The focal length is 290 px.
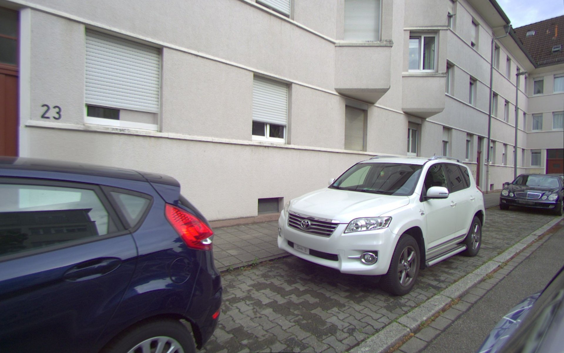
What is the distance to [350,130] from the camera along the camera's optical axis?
9.17m

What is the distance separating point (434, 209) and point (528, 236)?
475 centimetres

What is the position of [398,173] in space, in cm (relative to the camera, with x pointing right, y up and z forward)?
(257, 0, 622)

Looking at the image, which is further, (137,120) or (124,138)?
(137,120)

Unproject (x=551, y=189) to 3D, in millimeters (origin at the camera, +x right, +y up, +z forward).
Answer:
(9793, -554, 10462)

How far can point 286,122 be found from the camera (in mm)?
7536

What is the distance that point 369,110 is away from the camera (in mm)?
9628

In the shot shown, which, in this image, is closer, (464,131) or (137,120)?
(137,120)

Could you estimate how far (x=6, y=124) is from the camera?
4.13 m

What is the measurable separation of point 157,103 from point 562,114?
32061 millimetres

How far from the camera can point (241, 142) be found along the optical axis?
21.1 feet

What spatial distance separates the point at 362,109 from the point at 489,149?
13147mm

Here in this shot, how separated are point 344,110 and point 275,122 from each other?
102 inches

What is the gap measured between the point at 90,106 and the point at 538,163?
3281 centimetres

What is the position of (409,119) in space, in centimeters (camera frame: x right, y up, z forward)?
(520, 202, 1153)

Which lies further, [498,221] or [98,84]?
[498,221]

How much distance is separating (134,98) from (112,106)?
401 mm

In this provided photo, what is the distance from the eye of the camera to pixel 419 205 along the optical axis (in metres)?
3.82

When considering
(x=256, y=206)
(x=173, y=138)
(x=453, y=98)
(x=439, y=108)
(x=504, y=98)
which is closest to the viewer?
(x=173, y=138)

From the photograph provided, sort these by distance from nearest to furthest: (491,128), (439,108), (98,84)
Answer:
(98,84) < (439,108) < (491,128)

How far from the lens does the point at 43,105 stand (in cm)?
422

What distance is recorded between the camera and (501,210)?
36.0ft

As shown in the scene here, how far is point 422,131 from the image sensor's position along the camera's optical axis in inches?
480
